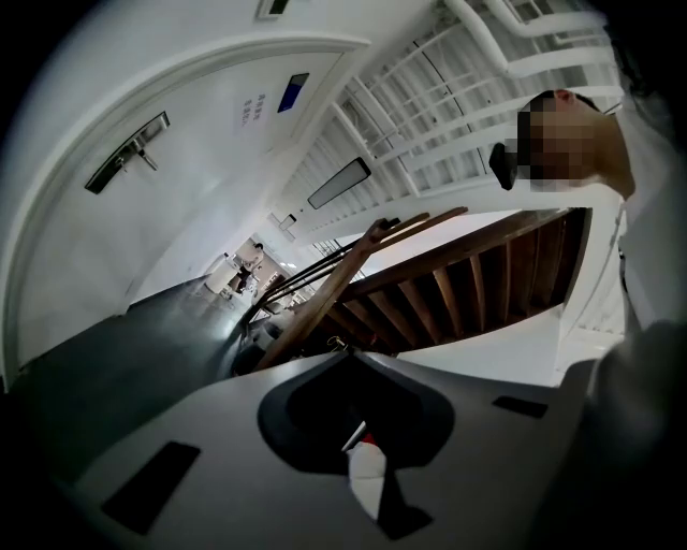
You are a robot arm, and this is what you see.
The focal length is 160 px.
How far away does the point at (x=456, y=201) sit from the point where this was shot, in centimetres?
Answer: Around 108.2cm.
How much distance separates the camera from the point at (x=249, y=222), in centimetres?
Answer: 299.9cm from the camera.
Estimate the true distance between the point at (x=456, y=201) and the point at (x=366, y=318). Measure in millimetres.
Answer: Roughly 1374mm.
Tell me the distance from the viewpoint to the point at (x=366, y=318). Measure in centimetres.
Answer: I'd estimate 164.9cm.
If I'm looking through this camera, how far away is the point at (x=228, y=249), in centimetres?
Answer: Approximately 327.3cm.
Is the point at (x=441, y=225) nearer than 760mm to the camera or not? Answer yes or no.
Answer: no
